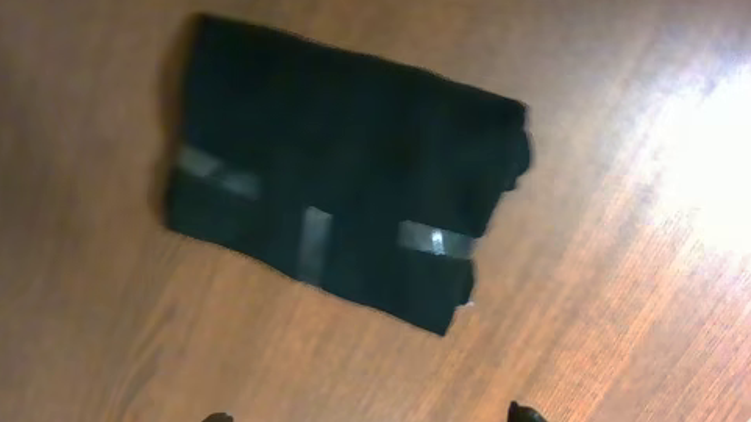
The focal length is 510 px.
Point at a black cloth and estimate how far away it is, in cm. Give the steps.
Pixel: (342, 133)
Edge pixels: (185, 118), (488, 221)
Size in pixels = √((488 - 185)² + (221 - 118)²) = 320 px
True size ≈ 17.3 cm
Depth = focal length · true size / size in pixels = 510 · 17.3 / 320 = 27.6 cm
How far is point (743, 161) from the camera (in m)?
0.284
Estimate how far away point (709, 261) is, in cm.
30.2
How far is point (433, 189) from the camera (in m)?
0.260
